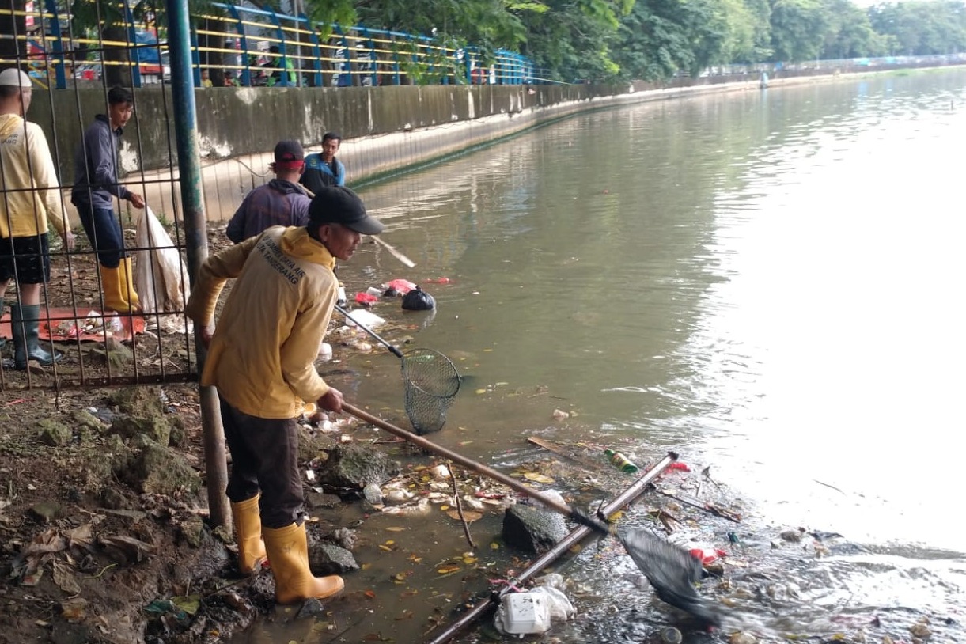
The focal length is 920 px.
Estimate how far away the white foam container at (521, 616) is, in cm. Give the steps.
Edge pixels: (499, 613), (550, 613)
Physical size ≈ 20.3 cm
Size in the image = 550 - 499 = 51 px
Distance = focal length * physical size / size in the image = 920 * 20.3 / 51 = 366.2 cm
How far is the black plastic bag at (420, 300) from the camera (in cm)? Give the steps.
Edge pixels: (401, 301), (435, 300)
Physical size ≈ 32.1 cm
Size in the image = sqrt((435 - 401)^2 + (301 - 300)^2) = 34 px
Distance = focal length * physical size / size in the image = 920 * 32.1 / 34 = 868.6 cm
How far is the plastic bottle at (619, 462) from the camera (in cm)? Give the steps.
Edge pixels: (605, 449), (636, 472)
Physical size ≈ 22.1 cm
Size in the image = sqrt((636 - 605)^2 + (472 - 449)^2) = 39 px
Distance = focal length * physical size / size in the image = 920 * 22.1 / 39 = 521.3 cm
